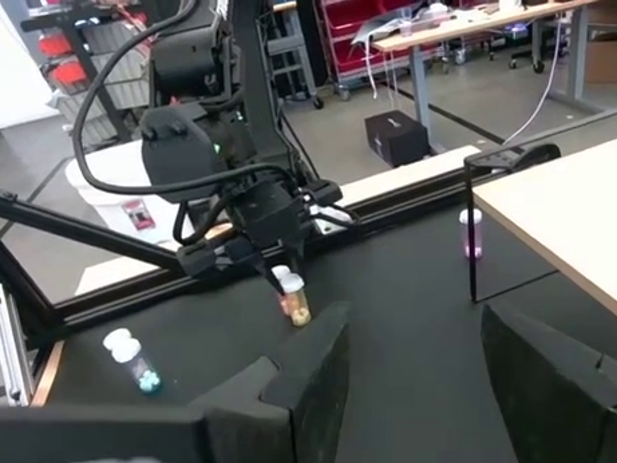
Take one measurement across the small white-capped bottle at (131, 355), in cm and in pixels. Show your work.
Real size ≈ 7.9 cm
Edge pixels: (111, 332), (159, 387)
Size in pixels = sqrt((159 - 111)^2 + (387 - 332)^2) = 73 px
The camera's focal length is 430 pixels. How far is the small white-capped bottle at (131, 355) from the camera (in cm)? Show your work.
Depth = focal length * real size / size in pixels = 430 * 7.9 / 73 = 46.5 cm
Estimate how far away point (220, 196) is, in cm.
41.0
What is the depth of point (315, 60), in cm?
419.2
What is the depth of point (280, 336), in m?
0.504
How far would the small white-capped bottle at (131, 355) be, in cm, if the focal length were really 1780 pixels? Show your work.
Depth = focal length * real size / size in pixels = 1780 * 7.9 / 73 = 192.6 cm
